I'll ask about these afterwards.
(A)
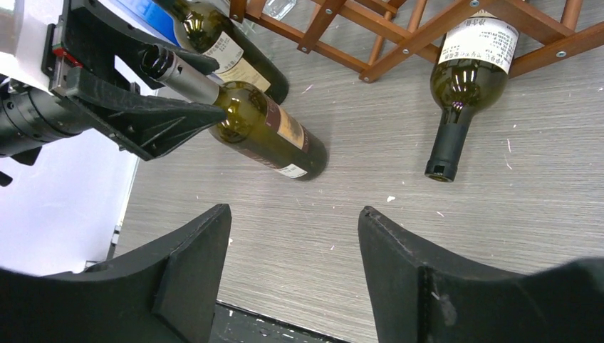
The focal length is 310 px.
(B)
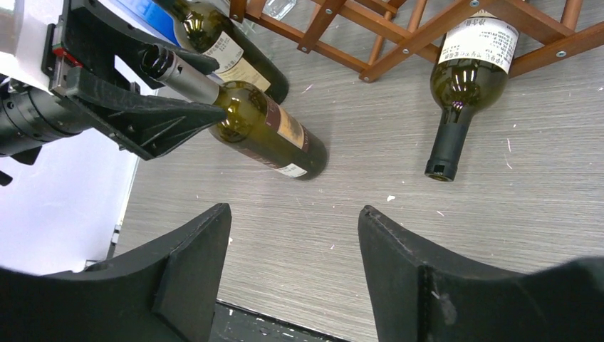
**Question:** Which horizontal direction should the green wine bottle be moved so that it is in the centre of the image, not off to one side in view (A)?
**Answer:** left

